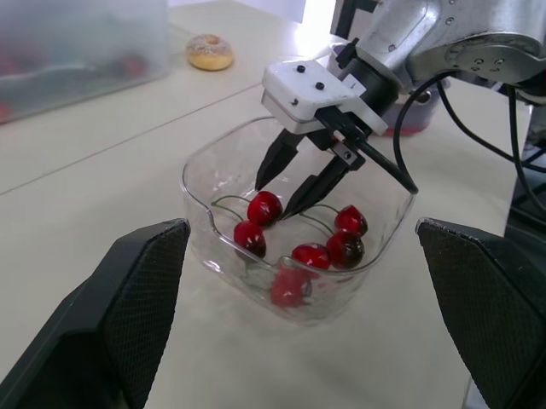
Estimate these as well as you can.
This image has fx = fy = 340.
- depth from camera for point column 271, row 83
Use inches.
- About 8.0 inches from the camera.
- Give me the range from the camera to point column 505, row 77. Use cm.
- Estimated at 23.1 centimetres.
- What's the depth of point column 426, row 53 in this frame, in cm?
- That's 22.0 centimetres.
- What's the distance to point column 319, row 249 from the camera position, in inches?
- Estimated at 10.5 inches.
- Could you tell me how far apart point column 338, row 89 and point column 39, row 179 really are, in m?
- About 0.283 metres.
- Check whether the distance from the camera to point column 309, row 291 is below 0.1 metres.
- no
